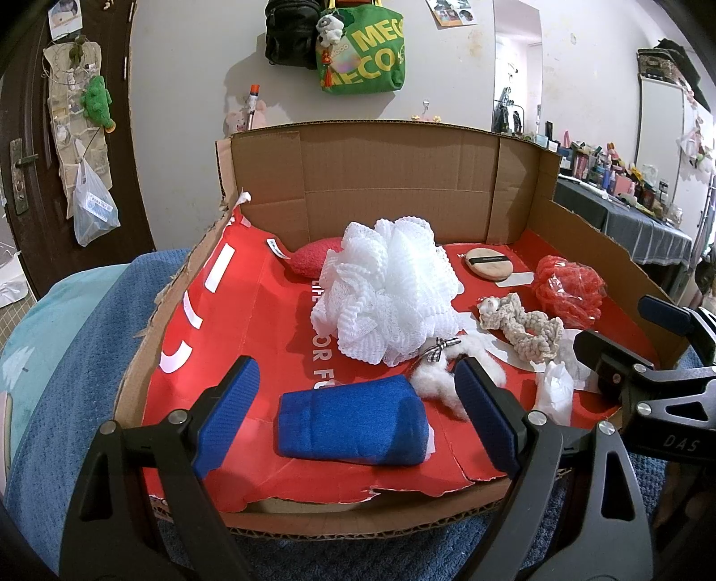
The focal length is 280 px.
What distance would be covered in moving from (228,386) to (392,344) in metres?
0.09

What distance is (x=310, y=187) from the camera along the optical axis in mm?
257

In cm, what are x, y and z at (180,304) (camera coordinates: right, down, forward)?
(-9.8, 1.1, 13.3)

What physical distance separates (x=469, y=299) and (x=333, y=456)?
6.89 inches

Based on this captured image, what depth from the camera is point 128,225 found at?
0.98 metres

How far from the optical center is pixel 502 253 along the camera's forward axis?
0.980ft

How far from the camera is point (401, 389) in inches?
5.60

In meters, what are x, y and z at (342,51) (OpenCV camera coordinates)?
(-0.045, -0.810, 0.700)

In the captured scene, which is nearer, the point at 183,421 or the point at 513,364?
the point at 183,421

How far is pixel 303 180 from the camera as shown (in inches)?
9.93

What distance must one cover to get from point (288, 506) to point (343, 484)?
0.095 ft

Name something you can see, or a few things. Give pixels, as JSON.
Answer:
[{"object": "pale turquoise sheet", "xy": [49, 322]}]

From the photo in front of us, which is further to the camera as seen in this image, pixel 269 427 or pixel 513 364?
pixel 513 364

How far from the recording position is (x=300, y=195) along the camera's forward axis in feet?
0.85

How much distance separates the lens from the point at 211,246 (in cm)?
18.3

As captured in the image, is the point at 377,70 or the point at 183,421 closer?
the point at 183,421

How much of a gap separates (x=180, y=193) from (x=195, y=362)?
1.32m

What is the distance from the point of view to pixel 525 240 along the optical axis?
1.006 feet
